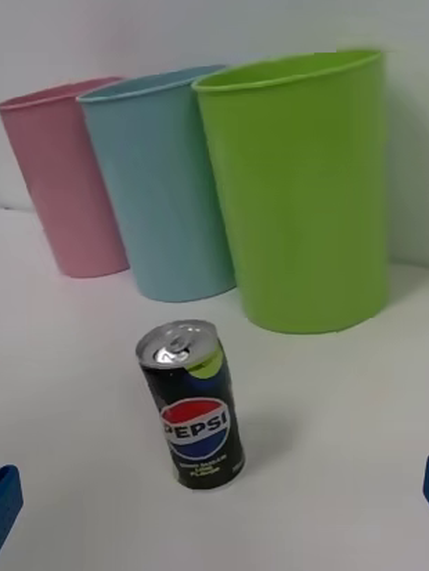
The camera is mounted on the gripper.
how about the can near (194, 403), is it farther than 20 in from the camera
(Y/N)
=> N
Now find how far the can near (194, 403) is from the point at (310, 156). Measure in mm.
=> Somewhere around 217 mm.
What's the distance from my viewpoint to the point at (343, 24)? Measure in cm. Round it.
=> About 52 cm.
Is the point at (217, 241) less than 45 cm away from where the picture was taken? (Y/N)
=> N
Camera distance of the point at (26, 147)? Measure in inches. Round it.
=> Roughly 26 in from the viewpoint.
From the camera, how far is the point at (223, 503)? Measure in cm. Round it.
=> Approximately 34 cm.
